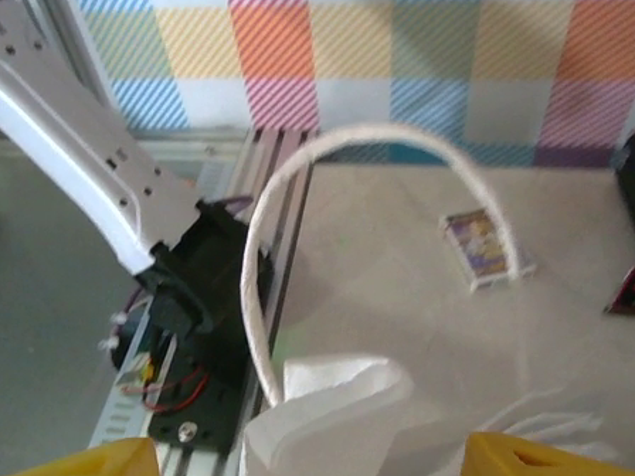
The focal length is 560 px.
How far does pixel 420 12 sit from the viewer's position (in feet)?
1.885

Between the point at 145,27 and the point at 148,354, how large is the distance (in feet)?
1.221

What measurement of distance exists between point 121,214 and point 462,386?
0.297 metres

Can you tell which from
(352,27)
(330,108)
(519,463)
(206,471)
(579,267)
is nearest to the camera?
(519,463)

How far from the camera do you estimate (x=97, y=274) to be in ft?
1.870

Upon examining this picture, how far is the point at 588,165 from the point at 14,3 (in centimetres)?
62.1

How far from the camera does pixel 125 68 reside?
67.7 centimetres

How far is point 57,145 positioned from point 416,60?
0.403 meters

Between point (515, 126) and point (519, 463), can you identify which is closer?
point (519, 463)

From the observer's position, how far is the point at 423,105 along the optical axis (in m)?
0.656

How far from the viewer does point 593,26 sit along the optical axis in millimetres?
562

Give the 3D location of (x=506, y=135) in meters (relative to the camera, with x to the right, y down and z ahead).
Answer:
(0.224, -0.121, 0.670)

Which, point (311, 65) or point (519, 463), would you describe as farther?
point (311, 65)

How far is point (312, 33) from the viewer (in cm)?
60.8

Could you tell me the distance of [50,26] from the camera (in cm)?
64.2

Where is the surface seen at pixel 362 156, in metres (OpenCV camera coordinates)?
(0.056, -0.103, 0.716)

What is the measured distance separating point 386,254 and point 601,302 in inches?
7.78

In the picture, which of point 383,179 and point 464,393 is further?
point 383,179

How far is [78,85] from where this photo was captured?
14.40 inches

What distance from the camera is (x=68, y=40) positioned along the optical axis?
0.659m

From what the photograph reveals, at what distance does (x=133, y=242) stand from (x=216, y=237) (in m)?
0.057

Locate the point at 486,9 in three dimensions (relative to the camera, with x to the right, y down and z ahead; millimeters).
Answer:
(168, -227, 563)

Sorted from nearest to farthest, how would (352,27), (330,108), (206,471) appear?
(206,471), (352,27), (330,108)
